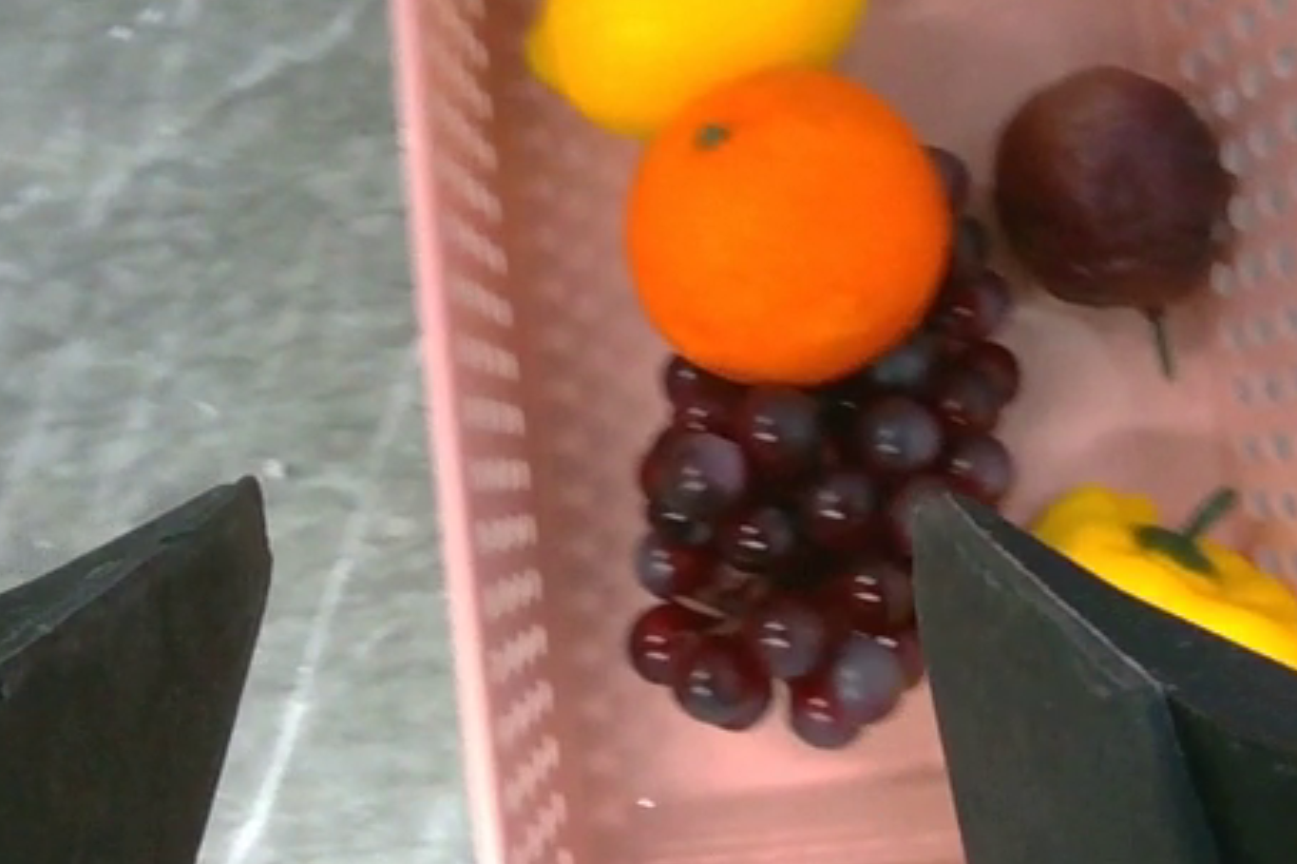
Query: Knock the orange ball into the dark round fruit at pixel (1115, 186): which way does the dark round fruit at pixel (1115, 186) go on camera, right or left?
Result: right
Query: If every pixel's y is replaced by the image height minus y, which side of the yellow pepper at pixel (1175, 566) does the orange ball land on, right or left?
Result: left
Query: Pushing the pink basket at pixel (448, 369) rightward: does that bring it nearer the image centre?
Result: yes
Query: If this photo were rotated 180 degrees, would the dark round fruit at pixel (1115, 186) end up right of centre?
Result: no
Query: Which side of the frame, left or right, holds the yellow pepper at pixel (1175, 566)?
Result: right
